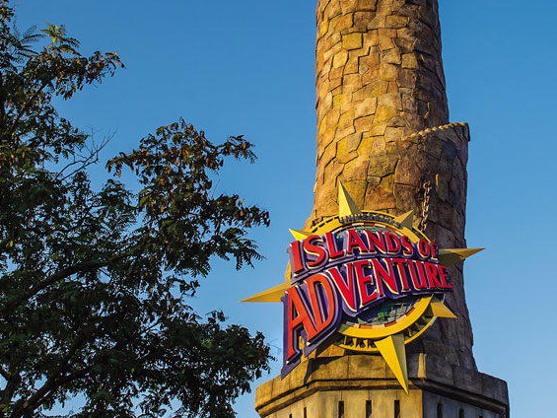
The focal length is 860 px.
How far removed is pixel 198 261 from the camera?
54.5 ft

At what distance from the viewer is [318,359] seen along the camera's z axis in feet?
51.4

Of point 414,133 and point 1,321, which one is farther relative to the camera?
point 414,133

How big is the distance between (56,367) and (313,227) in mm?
5453

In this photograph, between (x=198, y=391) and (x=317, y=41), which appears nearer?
(x=198, y=391)

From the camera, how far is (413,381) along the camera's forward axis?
49.0 ft

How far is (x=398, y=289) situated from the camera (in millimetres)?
15540

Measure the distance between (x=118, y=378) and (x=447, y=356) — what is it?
5959 millimetres

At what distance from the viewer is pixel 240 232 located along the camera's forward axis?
16925 mm

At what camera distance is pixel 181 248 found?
53.3 ft

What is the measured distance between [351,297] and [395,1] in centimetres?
795

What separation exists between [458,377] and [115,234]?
7.52 m

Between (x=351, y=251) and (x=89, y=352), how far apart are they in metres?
5.31

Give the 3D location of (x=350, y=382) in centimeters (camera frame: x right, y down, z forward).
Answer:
(127, 304, 1525)

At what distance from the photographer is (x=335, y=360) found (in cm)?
1556

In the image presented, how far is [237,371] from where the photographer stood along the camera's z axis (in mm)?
17630

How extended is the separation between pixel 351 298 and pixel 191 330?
10.9 ft

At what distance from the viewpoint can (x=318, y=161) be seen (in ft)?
63.0

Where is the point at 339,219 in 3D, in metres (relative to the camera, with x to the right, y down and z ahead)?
(1.19, 0.20, 16.69)

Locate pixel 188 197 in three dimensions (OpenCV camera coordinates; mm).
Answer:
(-1656, -213, 15988)
